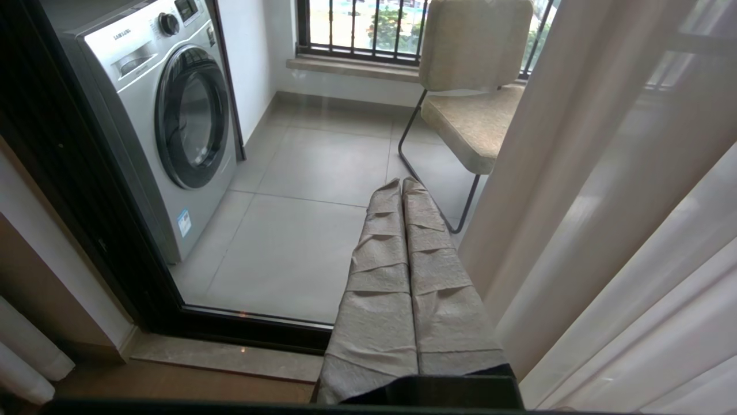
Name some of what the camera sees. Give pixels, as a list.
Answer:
- silver washing machine (167, 120)

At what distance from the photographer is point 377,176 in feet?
5.722

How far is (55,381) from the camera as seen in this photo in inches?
40.76
